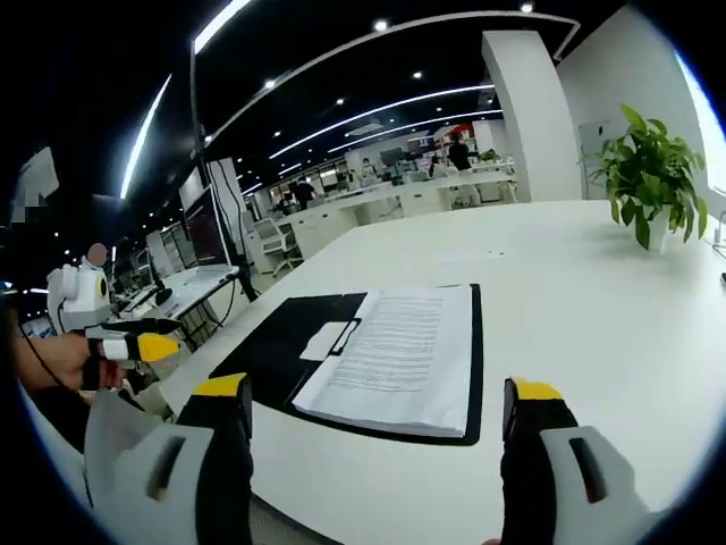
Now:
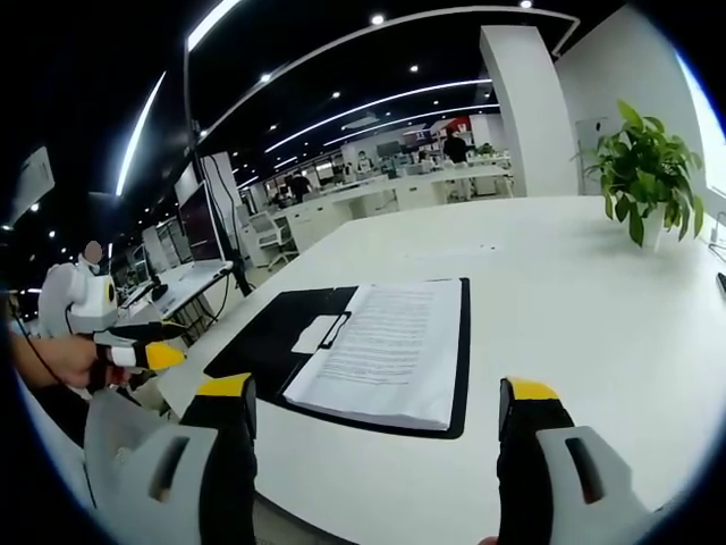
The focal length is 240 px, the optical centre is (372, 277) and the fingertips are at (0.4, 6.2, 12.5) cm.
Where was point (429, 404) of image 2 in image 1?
[445, 411]
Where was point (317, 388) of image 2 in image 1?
[327, 396]
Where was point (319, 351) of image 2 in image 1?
[329, 358]
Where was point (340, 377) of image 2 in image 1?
[352, 384]
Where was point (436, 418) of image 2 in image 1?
[451, 425]
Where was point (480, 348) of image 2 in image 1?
[493, 353]
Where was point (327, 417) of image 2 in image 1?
[338, 425]
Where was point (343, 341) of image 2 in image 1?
[353, 347]
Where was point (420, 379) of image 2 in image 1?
[434, 386]
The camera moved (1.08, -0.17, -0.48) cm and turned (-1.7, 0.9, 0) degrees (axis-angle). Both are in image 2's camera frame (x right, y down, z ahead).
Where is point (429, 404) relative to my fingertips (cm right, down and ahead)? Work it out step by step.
In image 1: (445, 411)
Lens distortion: too large to triangulate
Estimated depth ≈ 22.1 cm
Right of the camera ≈ 6.0 cm
Down from the camera ≈ 13.2 cm
Offset = (right, down, depth) - fingertips = (6.0, 13.2, 22.1) - (0.4, 6.2, 12.5) = (5.6, 7.0, 9.6) cm
Is that point where the fingertips would close? no
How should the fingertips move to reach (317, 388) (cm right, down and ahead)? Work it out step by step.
In image 1: (327, 396)
Lens distortion: small
Corrected for the turn = (327, 396) rotated by (1.7, -0.9, 0) degrees = (324, 388)
Parallax in x = 324 - 317 = 7 px, too small to triangulate
Estimated depth ≈ 28.5 cm
Right of the camera ≈ -7.3 cm
Down from the camera ≈ 14.6 cm
Offset = (right, down, depth) - fingertips = (-7.3, 14.6, 28.5) - (0.4, 6.2, 12.5) = (-7.7, 8.4, 16.0) cm
Is that point where the fingertips would close? no
